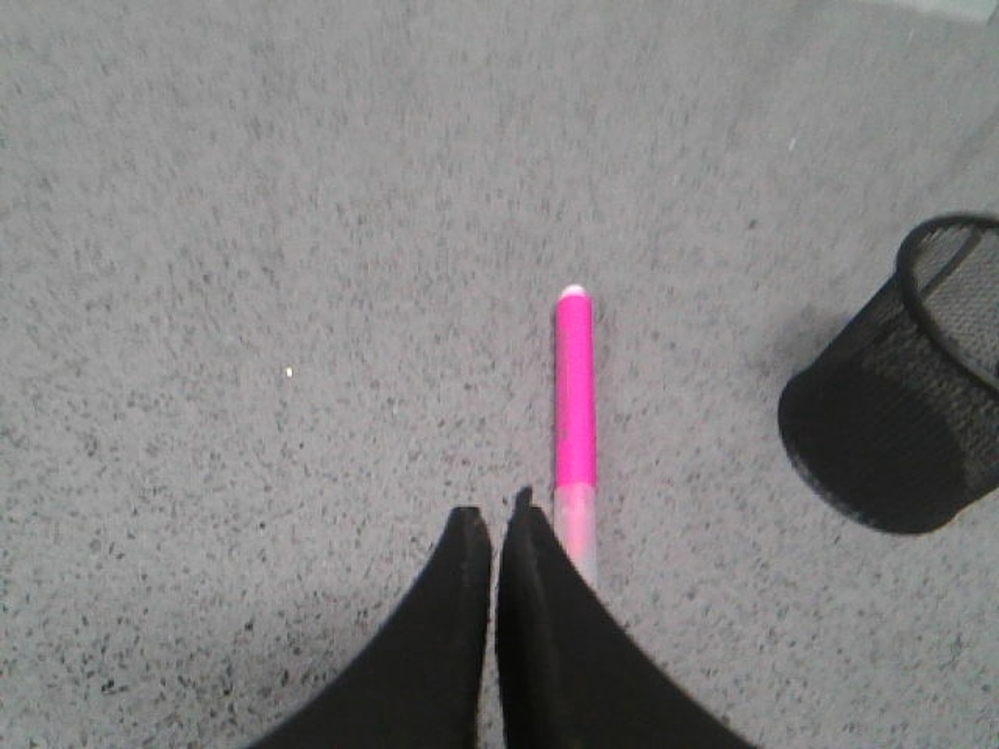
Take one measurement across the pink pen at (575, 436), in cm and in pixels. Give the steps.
Physical size ~ 1.5 cm
Edge pixels: (556, 436), (595, 436)
Size in the image = 595 - 556 = 39 px
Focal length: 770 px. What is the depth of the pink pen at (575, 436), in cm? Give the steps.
Depth = focal length * physical size / size in the image = 770 * 1.5 / 39 = 29.6 cm
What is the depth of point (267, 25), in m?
0.426
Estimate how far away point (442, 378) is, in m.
0.312
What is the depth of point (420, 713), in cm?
6.5
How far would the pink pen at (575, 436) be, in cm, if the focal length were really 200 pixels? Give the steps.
Depth = focal length * physical size / size in the image = 200 * 1.5 / 39 = 7.7 cm
